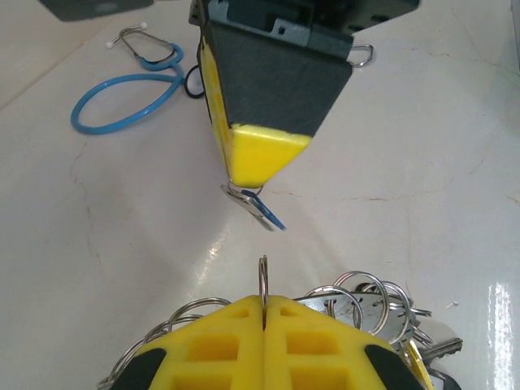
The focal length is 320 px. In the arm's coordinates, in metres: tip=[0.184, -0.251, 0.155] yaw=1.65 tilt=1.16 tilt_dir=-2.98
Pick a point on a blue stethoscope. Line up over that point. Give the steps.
Blue stethoscope: at (196, 93)
Going straight down, the gripper lands: below the image
Offset right in the image ≈ -0.115 m
Offset up in the image ≈ 0.346 m
Image right, in the arm's axes = (cos(yaw), sin(yaw)) = (cos(1.65), sin(1.65)) = (-0.079, 0.997)
Image up, in the arm's axes = (-sin(yaw), cos(yaw)) = (-0.997, -0.079)
Move = offset right × image right + offset up × image up = -0.115 × (-0.079, 0.997) + 0.346 × (-0.997, -0.079) = (-0.336, -0.142) m
Goal = tip + move = (0.184, -0.251) + (-0.336, -0.142) = (-0.152, -0.393) m
Distance to move = √((-0.336)² + (-0.142)²) = 0.365 m
Lined up before the move (within 0.02 m)? 0.365 ≥ 0.02, so no
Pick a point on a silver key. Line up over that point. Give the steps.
Silver key: at (452, 345)
Going straight down, the gripper lands: below the image
Offset right in the image ≈ 0.092 m
Offset up in the image ≈ 0.022 m
Image right, in the arm's axes = (cos(yaw), sin(yaw)) = (cos(1.65), sin(1.65)) = (-0.079, 0.997)
Image up, in the arm's axes = (-sin(yaw), cos(yaw)) = (-0.997, -0.079)
Move = offset right × image right + offset up × image up = 0.092 × (-0.079, 0.997) + 0.022 × (-0.997, -0.079) = (-0.029, 0.090) m
Goal = tip + move = (0.184, -0.251) + (-0.029, 0.090) = (0.155, -0.161) m
Distance to move = √((-0.029)² + 0.090²) = 0.095 m
Lined up before the move (within 0.02 m)? 0.095 ≥ 0.02, so no
